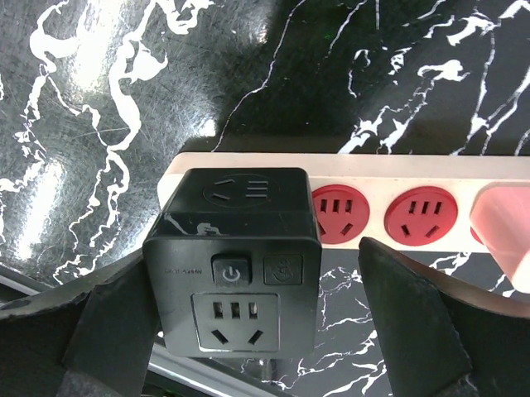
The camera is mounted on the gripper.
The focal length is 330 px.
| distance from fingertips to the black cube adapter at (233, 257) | 46mm |
